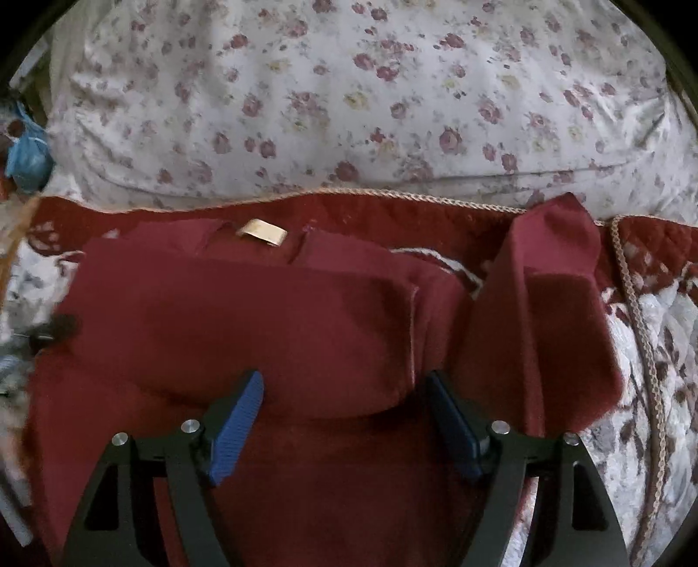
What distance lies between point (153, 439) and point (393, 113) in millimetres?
302

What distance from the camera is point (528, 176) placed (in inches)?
8.59

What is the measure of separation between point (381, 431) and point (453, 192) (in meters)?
0.243

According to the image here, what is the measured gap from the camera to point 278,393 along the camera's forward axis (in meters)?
0.128

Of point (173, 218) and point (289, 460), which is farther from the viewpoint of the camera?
point (173, 218)

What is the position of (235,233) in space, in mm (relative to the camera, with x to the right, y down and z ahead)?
(-100, -60, 225)

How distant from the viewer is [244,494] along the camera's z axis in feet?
0.315

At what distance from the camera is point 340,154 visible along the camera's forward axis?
0.251 metres

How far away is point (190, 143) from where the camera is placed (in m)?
0.260

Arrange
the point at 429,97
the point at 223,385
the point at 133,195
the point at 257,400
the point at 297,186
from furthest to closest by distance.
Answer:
the point at 133,195, the point at 297,186, the point at 429,97, the point at 223,385, the point at 257,400

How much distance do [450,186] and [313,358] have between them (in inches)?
8.90

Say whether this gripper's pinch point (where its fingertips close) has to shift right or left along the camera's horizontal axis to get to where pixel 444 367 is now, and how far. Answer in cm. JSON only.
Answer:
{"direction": "right", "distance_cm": 5.0}

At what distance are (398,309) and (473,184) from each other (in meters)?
0.192

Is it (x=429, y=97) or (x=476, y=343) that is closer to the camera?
(x=476, y=343)

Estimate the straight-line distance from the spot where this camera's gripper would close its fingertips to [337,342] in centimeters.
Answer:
2.0

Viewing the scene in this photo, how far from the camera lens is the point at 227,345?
0.476 ft

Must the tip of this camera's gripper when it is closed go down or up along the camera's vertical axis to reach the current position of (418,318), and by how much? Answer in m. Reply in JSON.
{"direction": "up", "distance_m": 0.026}

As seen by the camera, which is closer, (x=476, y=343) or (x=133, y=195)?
(x=476, y=343)

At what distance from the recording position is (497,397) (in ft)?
0.305

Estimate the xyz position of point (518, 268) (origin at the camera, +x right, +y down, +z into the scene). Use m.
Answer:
(0.104, -0.019, 0.136)

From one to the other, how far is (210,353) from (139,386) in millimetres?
63

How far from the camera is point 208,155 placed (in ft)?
0.876

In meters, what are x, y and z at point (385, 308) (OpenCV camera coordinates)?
(0.022, 0.005, 0.146)

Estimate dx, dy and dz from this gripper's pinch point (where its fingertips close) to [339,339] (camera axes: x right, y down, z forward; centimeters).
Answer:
(-0.4, -1.5, 1.4)

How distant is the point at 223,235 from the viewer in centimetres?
22.5

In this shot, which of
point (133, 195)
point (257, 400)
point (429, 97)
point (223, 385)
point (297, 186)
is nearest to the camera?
point (257, 400)

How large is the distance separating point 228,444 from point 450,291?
144 millimetres
